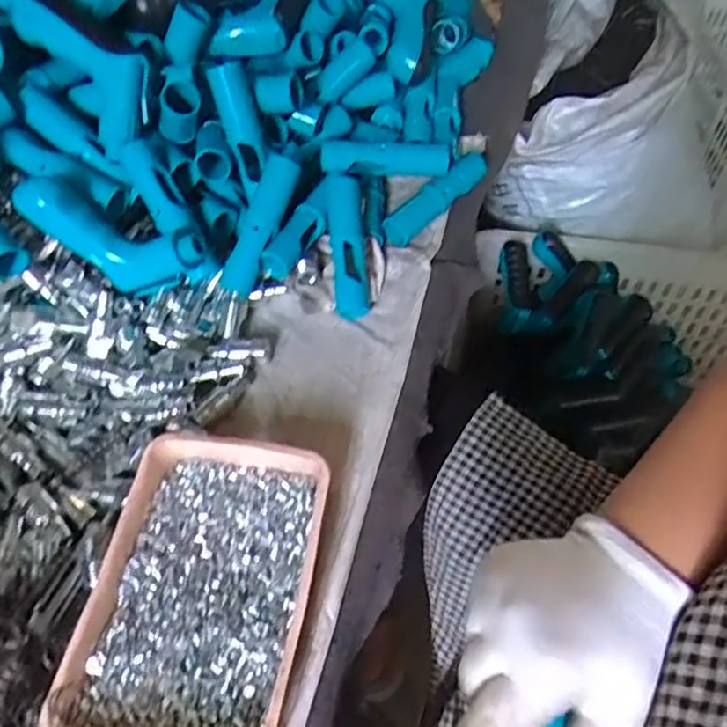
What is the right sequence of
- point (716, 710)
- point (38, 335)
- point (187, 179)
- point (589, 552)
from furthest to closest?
point (187, 179), point (38, 335), point (589, 552), point (716, 710)

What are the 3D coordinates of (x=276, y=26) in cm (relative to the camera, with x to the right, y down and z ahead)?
(-7.9, -30.6, 56.6)

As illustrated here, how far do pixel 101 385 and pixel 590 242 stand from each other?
70.3 cm

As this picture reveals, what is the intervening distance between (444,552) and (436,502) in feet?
0.157

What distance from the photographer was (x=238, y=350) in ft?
1.691

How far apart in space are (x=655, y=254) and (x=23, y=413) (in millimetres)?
841

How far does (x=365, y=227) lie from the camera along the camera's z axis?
556 millimetres

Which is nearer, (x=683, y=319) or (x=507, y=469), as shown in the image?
(x=507, y=469)

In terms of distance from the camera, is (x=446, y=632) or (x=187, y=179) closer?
(x=187, y=179)

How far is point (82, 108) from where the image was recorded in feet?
1.768

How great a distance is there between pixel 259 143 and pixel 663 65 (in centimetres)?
53.9

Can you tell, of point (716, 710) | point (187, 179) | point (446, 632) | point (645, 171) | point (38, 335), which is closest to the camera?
point (716, 710)

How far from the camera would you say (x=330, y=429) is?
47.7 centimetres

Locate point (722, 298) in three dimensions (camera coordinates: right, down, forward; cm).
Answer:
(53.3, -9.6, 90.5)

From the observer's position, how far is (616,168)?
866 mm

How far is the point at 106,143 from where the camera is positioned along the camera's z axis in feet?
1.717

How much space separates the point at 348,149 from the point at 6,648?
47.5 cm

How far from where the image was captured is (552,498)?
55.4 centimetres

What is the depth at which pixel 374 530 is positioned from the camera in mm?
446

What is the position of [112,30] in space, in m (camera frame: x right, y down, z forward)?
(-0.211, -0.280, 0.526)

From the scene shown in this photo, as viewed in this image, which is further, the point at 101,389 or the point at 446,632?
the point at 446,632

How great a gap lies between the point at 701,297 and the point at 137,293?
80.2 centimetres

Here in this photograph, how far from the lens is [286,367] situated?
52.5cm
